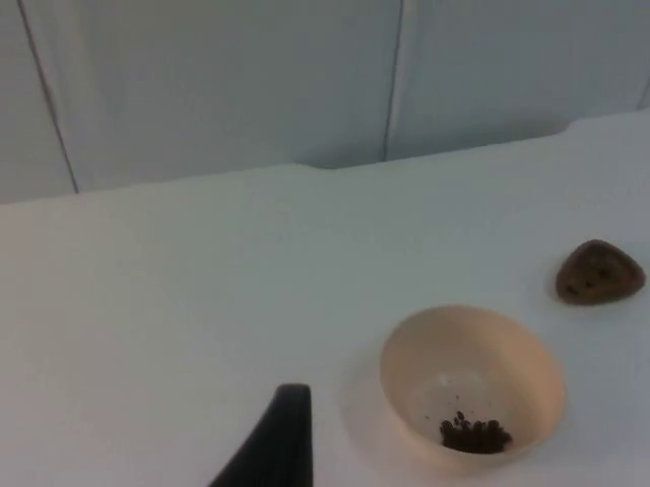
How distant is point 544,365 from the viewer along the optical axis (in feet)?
1.667

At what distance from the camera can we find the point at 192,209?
742mm

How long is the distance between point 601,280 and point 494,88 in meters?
0.318

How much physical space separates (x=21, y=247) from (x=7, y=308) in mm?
93

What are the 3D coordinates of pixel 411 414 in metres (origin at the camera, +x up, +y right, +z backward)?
(-0.138, 0.071, -0.539)

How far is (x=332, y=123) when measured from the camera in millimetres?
792

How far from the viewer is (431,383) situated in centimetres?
55.7

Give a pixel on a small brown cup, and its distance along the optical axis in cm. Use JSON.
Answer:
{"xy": [599, 272], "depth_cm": 64.5}

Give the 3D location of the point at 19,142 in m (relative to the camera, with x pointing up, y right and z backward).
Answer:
(0.122, -0.335, -0.682)

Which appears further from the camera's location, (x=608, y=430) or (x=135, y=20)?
(x=135, y=20)

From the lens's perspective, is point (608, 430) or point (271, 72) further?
point (271, 72)

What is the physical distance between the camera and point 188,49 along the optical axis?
668 millimetres

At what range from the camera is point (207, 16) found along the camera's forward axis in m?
0.650

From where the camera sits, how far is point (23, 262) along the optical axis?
671 mm

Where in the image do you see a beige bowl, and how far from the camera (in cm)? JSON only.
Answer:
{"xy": [437, 355], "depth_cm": 55.3}

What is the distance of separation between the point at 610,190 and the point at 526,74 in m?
0.187

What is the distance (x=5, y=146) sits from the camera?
680mm

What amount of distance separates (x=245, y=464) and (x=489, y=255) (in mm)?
636

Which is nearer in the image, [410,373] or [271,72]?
[410,373]
